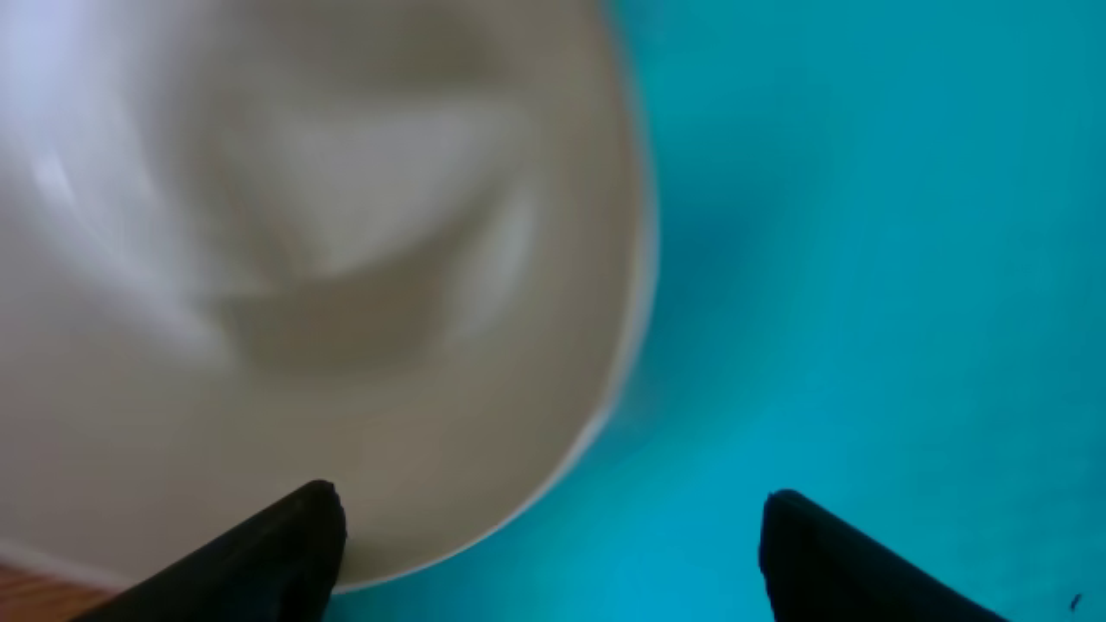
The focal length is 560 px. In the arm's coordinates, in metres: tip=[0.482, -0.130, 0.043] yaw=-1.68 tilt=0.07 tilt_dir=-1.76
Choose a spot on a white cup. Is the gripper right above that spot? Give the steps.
White cup: at (311, 260)
Where the gripper would land: (541, 386)
Offset right in the image: about -0.048 m
Offset up in the image: about 0.030 m
Image right, in the arm's axes = (cos(yaw), sin(yaw)) = (cos(-1.68), sin(-1.68)) = (-0.109, -0.994)
Image up, in the arm's axes = (-sin(yaw), cos(yaw)) = (0.994, -0.109)
Move = offset right * image right + offset up * image up = -0.048 * (-0.109, -0.994) + 0.030 * (0.994, -0.109) = (0.035, 0.044) m
Target = tip + move = (0.482, -0.130) + (0.035, 0.044) = (0.517, -0.086) m
Length of the move = sqrt(0.035^2 + 0.044^2) = 0.056 m
Lined up (within 0.02 m)? 0.056 >= 0.02, so no
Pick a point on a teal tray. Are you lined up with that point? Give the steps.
Teal tray: at (864, 260)
Where the gripper would land: (541, 386)
Offset right in the image: about 0.072 m
Offset up in the image: about 0.028 m
Image right, in the arm's axes = (cos(yaw), sin(yaw)) = (cos(-1.68), sin(-1.68)) = (-0.109, -0.994)
Image up, in the arm's axes = (-sin(yaw), cos(yaw)) = (0.994, -0.109)
Move = offset right * image right + offset up * image up = 0.072 * (-0.109, -0.994) + 0.028 * (0.994, -0.109) = (0.020, -0.075) m
Target = tip + move = (0.482, -0.130) + (0.020, -0.075) = (0.502, -0.205) m
Length of the move = sqrt(0.020^2 + (-0.075)^2) = 0.078 m
Lined up (within 0.02 m)? 0.078 >= 0.02, so no
